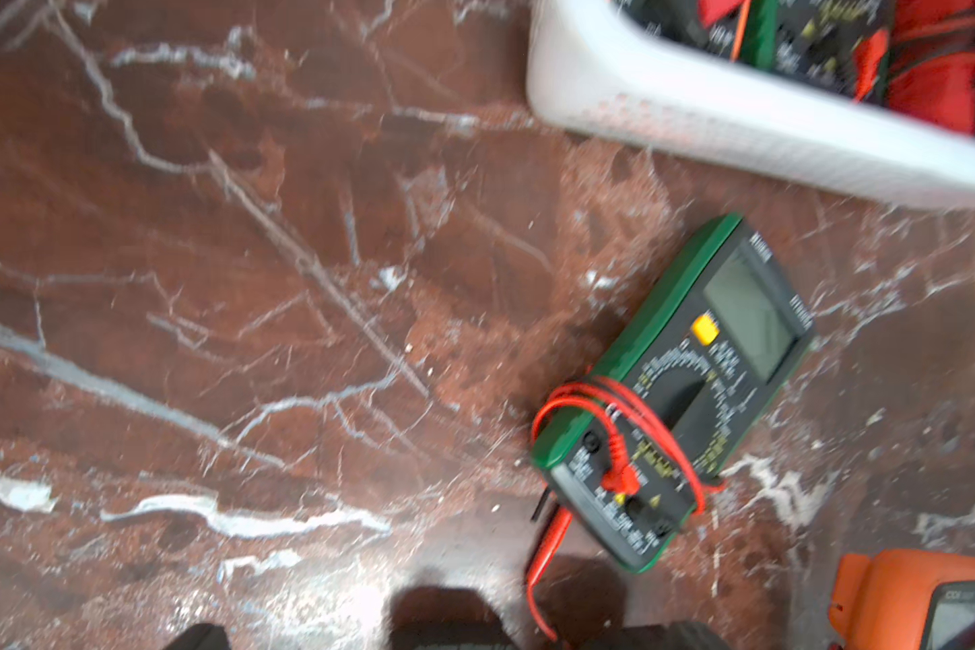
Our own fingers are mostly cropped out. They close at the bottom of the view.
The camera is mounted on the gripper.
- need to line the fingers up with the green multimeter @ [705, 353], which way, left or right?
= right
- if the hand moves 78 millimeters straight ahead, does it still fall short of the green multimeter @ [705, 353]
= Yes.
